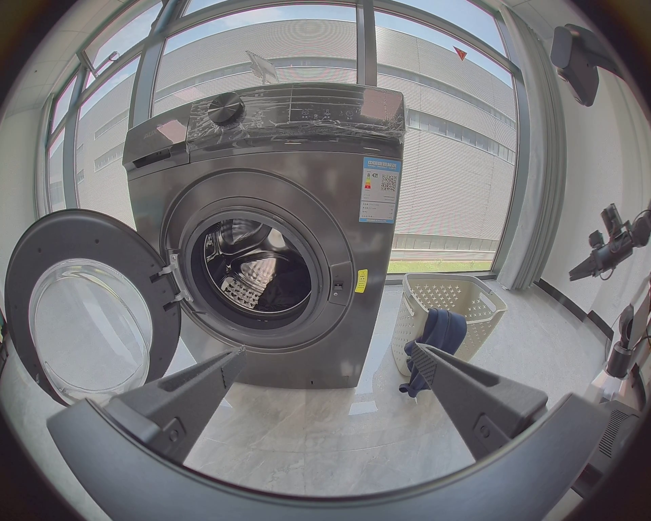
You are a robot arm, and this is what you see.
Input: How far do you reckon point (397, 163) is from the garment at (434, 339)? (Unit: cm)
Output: Somewhere around 44.9 centimetres.
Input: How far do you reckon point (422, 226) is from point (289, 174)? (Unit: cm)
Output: Somewhere around 114.3 centimetres.
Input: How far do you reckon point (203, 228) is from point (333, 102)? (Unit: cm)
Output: Somewhere around 32.0 centimetres.
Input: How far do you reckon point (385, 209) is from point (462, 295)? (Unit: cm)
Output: Somewhere around 68.0 centimetres.
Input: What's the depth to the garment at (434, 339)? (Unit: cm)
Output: Close to 41.3 centimetres.
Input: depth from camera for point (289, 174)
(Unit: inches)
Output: Around 10.4 inches.
